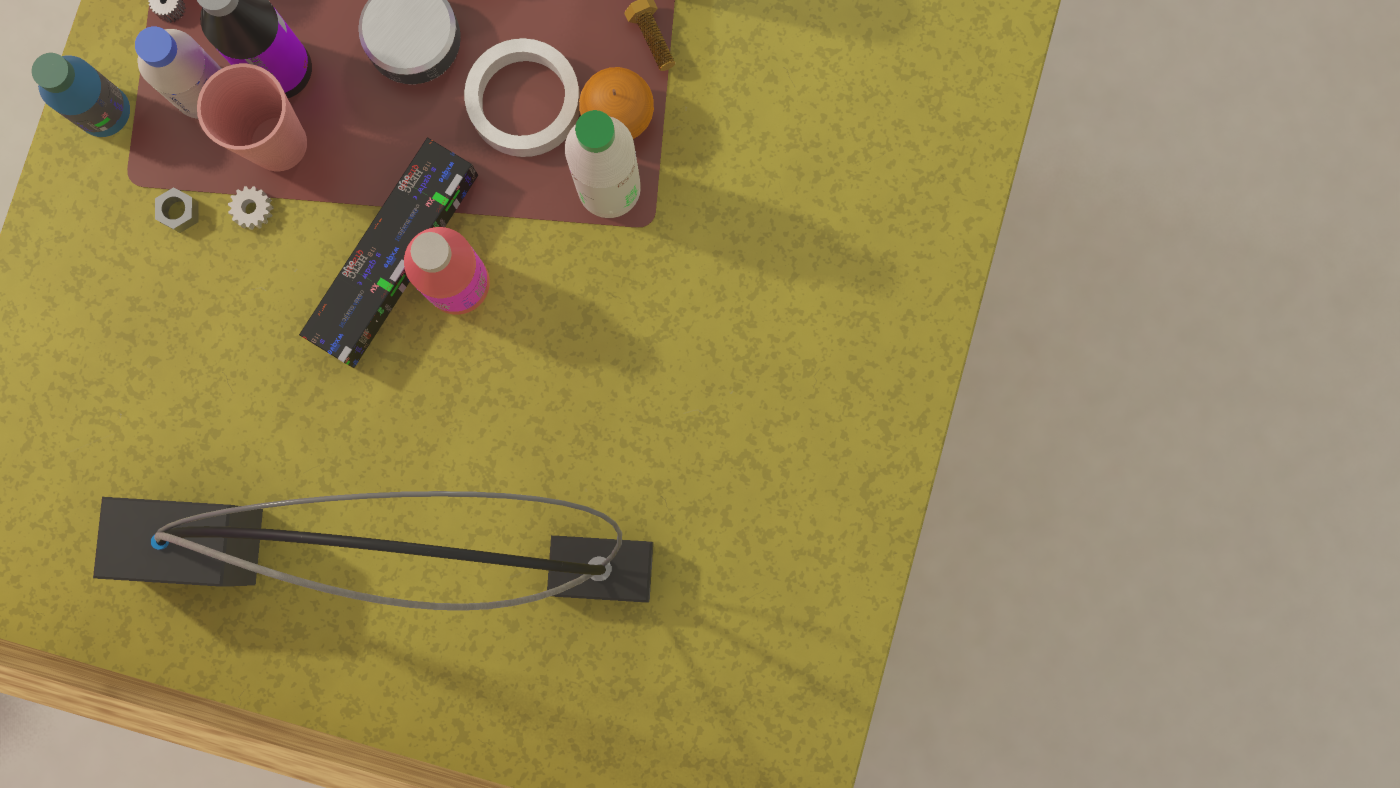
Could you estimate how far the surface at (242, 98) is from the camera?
4.1 feet
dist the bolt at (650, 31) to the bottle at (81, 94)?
1.6 feet
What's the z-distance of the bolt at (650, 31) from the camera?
4.2 feet
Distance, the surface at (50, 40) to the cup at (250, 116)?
3.3 feet
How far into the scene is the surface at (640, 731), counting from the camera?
4.1 feet
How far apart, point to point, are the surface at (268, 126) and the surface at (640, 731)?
2.0 feet
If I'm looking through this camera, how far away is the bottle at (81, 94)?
4.0 feet
